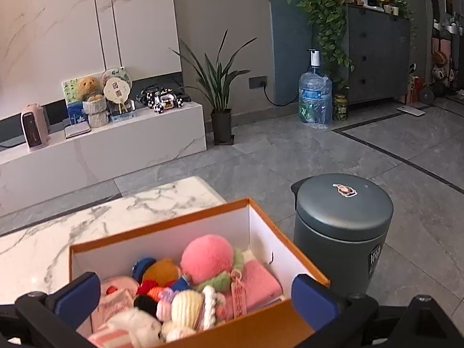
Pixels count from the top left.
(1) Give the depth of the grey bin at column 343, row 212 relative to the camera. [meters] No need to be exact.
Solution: Around 0.62 meters.
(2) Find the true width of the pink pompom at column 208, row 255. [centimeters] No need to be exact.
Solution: I'd put it at 8 centimeters.
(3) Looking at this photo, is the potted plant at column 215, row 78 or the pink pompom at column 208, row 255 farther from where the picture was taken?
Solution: The potted plant is more distant.
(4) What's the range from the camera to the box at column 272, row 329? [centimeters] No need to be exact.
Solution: 33 centimeters, roughly.
